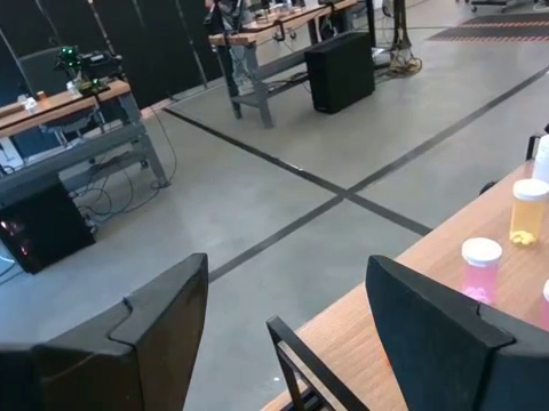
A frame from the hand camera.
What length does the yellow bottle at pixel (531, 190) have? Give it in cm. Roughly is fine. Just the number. 6
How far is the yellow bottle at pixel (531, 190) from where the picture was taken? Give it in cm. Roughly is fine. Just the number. 33
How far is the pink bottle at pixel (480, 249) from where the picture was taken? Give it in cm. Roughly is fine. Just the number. 28
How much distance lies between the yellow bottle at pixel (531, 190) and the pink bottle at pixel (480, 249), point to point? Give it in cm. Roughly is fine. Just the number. 10
